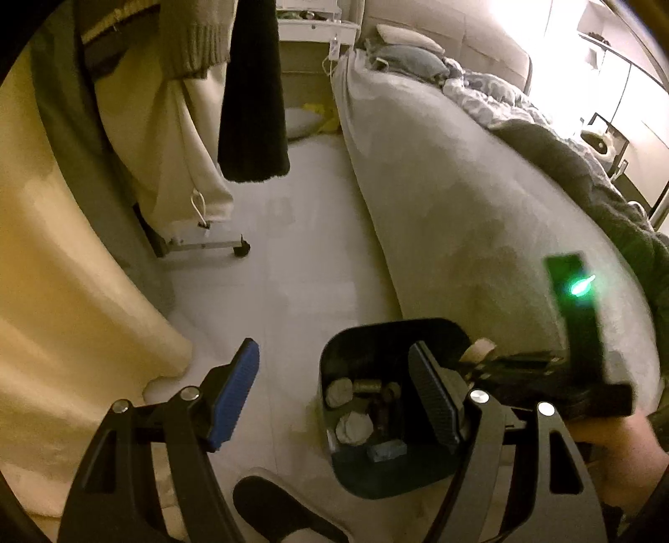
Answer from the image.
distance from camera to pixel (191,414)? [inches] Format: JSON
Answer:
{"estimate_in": 3}
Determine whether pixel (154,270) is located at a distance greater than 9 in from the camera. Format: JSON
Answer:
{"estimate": true}
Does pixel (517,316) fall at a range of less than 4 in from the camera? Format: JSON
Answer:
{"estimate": false}
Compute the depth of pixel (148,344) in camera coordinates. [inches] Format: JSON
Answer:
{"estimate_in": 15}
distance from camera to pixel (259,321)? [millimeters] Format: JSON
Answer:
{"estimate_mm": 611}
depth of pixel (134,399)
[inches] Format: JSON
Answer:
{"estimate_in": 14}
